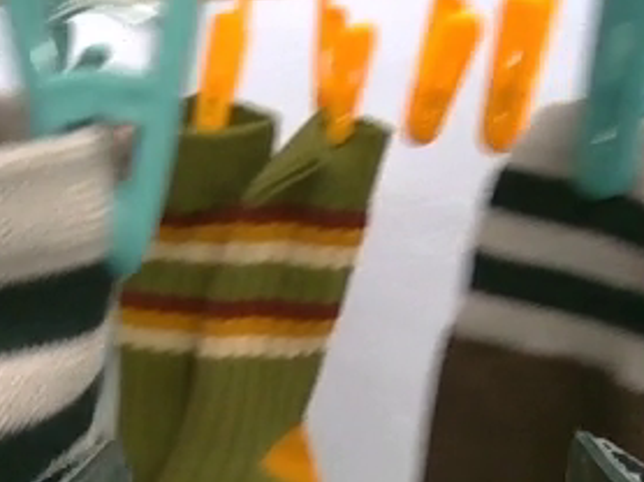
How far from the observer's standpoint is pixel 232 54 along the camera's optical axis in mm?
415

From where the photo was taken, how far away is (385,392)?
0.772 meters

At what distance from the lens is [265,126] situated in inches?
15.97

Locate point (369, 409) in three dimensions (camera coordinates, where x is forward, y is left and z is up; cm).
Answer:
(78.1, -4.2, -14.7)

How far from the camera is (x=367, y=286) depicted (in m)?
0.770

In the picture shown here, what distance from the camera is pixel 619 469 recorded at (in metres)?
0.123

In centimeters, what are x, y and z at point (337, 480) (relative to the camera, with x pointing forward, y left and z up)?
(80.3, -1.4, -21.7)

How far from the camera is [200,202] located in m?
0.407

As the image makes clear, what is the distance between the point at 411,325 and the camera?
75.4 centimetres

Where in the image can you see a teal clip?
[635, 49]

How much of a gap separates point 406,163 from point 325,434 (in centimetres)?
25.2

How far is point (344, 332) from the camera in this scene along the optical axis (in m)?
0.787

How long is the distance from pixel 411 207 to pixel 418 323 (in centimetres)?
9.5
